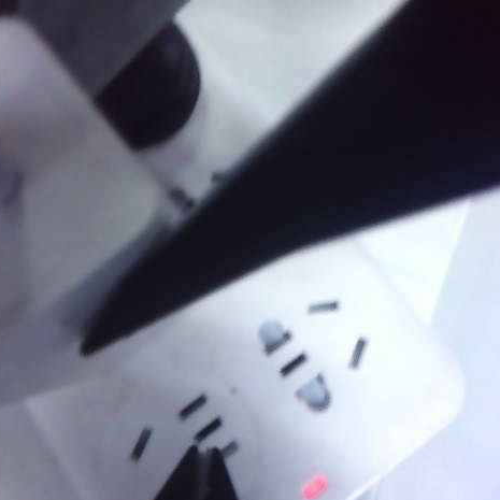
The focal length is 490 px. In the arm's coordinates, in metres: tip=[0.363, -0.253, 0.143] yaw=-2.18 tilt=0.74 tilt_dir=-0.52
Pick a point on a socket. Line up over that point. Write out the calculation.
Socket: at (350, 367)
Spot straight below the gripper: (231, 427)
Gap right in the image: about 0.035 m
Gap up in the image: about 0.018 m
Image right, in the arm's axes = (cos(yaw), sin(yaw)) = (cos(-2.18), sin(-2.18)) = (-0.572, -0.820)
Image up, in the arm's axes = (-sin(yaw), cos(yaw)) = (0.820, -0.572)
Move = gap right * image right + gap up * image up = 0.035 * (-0.572, -0.820) + 0.018 * (0.820, -0.572) = (-0.005, -0.039) m
New position = tip + move = (0.363, -0.253) + (-0.005, -0.039) = (0.358, -0.292) m
Length of the move = sqrt((-0.005)^2 + (-0.039)^2) = 0.039 m
Lined up to begin with (within 0.02 m)? 0.039 >= 0.02, so no
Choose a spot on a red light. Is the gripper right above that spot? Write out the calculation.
Red light: at (314, 487)
Spot straight below the gripper: (231, 427)
Gap right in the image: about 0.024 m
Gap up in the image: about -0.015 m
Image right, in the arm's axes = (cos(yaw), sin(yaw)) = (cos(-2.18), sin(-2.18)) = (-0.572, -0.820)
Image up, in the arm's axes = (-sin(yaw), cos(yaw)) = (0.820, -0.572)
Move = gap right * image right + gap up * image up = 0.024 * (-0.572, -0.820) + (-0.015) * (0.820, -0.572) = (-0.026, -0.011) m
New position = tip + move = (0.363, -0.253) + (-0.026, -0.011) = (0.337, -0.264) m
Length of the move = sqrt((-0.026)^2 + (-0.011)^2) = 0.028 m
Lined up (within 0.02 m)? 0.028 >= 0.02, so no
